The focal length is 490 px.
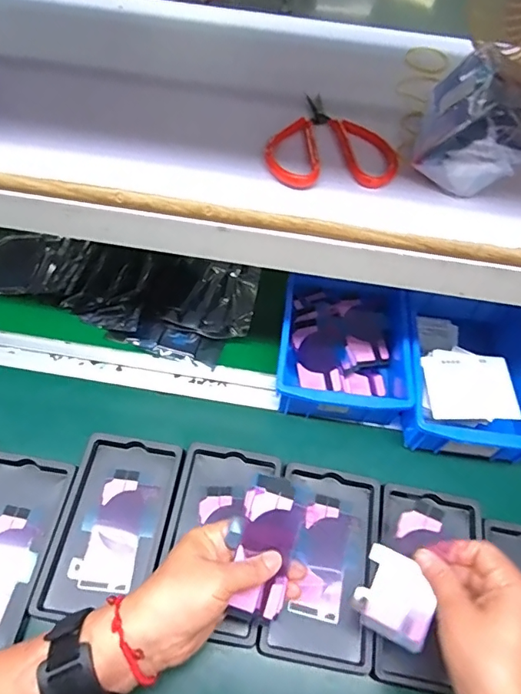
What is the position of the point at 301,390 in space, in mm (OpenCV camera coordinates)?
(39, 41, 462)

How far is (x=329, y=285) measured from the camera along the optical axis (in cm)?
60.8

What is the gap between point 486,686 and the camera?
30.0 centimetres

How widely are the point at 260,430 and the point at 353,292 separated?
0.202 m

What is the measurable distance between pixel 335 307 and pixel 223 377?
157mm

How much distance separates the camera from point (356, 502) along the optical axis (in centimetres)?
46.7

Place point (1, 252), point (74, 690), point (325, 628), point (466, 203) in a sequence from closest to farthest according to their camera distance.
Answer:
point (74, 690) → point (466, 203) → point (325, 628) → point (1, 252)

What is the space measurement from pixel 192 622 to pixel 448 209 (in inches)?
13.55

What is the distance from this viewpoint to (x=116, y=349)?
0.547 m

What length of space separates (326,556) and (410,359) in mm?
205

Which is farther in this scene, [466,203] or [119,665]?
[466,203]

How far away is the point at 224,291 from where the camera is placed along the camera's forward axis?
582mm

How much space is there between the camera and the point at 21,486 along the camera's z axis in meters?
0.458

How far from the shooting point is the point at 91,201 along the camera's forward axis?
36.4 centimetres

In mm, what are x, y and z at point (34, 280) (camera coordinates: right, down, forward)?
(-267, -79, 576)

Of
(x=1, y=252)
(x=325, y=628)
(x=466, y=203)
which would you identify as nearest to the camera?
(x=466, y=203)

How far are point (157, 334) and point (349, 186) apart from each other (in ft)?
0.926

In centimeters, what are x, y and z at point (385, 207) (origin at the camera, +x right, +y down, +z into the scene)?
(9.3, -10.4, 36.3)

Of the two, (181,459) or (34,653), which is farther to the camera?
(181,459)

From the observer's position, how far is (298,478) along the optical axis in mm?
473

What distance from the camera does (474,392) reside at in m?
0.472

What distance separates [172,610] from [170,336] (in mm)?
298
